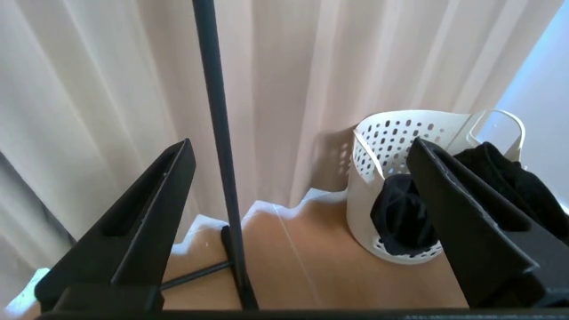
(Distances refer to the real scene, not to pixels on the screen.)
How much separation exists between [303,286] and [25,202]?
2.259ft

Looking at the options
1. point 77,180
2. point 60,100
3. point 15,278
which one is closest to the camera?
point 60,100

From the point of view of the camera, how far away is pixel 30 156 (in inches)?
21.17

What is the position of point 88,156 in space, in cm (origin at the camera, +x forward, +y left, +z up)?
(62.8, 41.7, 0.7)

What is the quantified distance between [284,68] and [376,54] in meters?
0.23

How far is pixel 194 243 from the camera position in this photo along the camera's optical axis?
36.40 inches

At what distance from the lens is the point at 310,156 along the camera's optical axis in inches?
35.37

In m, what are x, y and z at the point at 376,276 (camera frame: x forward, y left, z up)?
(0.856, -0.281, -0.345)

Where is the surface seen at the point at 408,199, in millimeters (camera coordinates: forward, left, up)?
(629, -275, -87)

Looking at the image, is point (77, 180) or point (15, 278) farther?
point (15, 278)

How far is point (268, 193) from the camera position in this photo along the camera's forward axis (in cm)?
96.4

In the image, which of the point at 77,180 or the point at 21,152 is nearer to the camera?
the point at 21,152

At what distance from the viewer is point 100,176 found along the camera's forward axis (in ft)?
2.20

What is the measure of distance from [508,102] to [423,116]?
365 millimetres

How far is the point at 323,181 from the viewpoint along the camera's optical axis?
1.02 metres

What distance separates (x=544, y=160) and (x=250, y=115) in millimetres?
981

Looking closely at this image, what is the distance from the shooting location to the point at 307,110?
0.72 meters

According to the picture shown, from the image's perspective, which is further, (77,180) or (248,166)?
(248,166)

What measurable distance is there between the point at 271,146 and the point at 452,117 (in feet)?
1.85

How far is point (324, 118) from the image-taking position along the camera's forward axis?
0.83 m

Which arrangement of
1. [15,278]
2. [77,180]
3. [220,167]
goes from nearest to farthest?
[220,167]
[77,180]
[15,278]

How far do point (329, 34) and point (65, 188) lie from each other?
0.65 m

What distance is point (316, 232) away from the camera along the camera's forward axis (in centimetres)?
96.5
